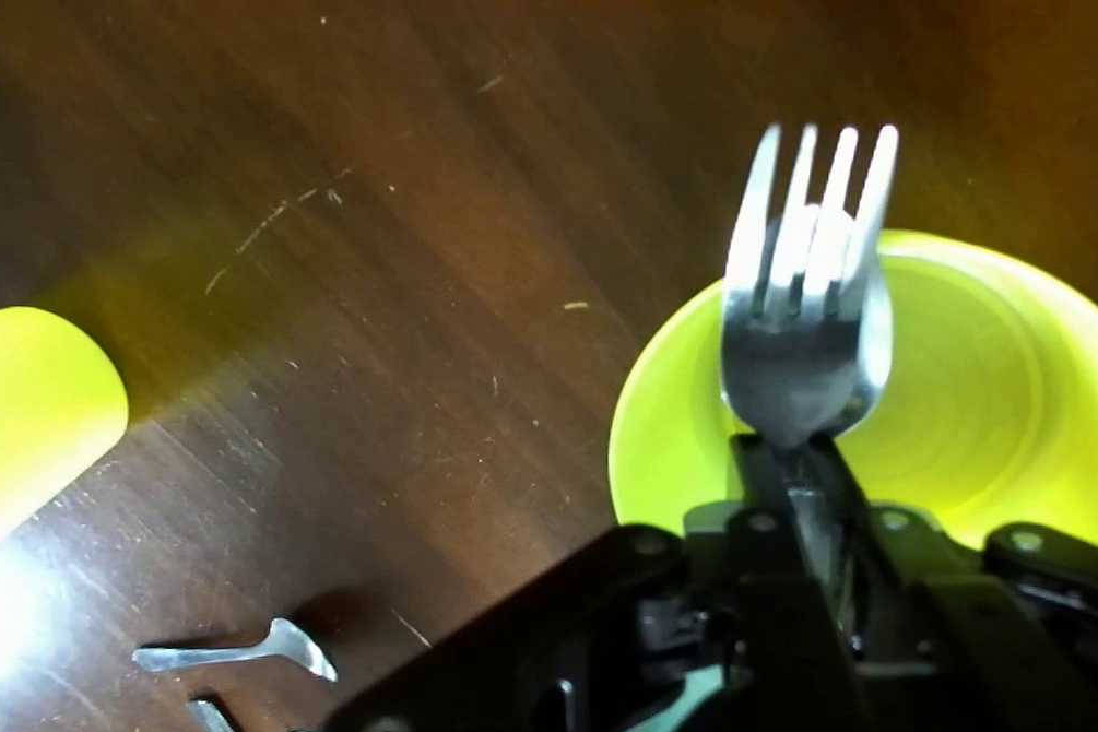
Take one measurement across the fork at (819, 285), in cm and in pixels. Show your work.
True size ≈ 3.3 cm
Opposite edges: (722, 283), (887, 288)
Size in the image = √((887 − 722)² + (288 − 283)²) = 165 px
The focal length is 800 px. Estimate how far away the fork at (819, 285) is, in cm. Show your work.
Depth = focal length × true size / size in the image = 800 × 3.3 / 165 = 16.0 cm
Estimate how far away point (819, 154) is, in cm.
18.8
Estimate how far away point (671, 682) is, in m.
0.12
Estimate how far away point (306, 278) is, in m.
0.24
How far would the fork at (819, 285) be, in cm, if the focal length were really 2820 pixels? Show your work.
Depth = focal length × true size / size in the image = 2820 × 3.3 / 165 = 56.4 cm
